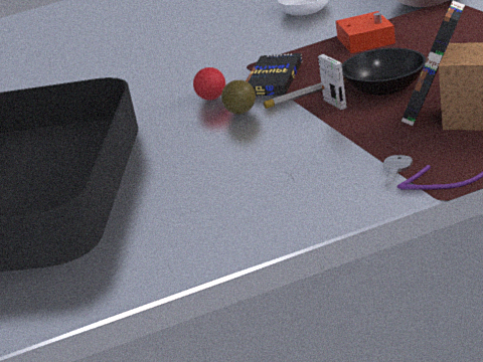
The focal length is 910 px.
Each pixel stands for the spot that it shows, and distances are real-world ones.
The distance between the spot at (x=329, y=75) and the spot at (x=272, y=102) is 8 centimetres.
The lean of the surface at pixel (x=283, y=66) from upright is 90°.
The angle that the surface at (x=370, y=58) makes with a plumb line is 29°.
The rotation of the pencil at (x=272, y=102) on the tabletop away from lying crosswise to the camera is 23°.
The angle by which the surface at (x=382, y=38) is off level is 90°.
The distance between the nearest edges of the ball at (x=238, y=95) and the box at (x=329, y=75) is 8 centimetres.
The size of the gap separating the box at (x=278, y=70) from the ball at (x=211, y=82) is 2 centimetres.
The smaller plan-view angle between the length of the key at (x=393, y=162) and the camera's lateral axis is 68°.
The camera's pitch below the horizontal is 28°.
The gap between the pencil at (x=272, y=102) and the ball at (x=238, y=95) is 1 centimetre.
